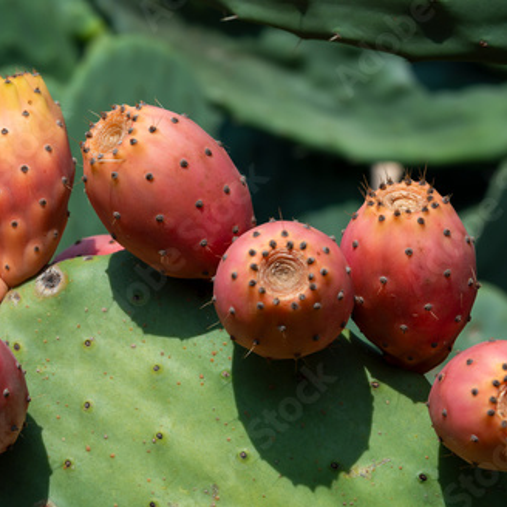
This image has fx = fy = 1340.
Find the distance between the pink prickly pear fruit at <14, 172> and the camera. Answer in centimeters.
47.0 centimetres
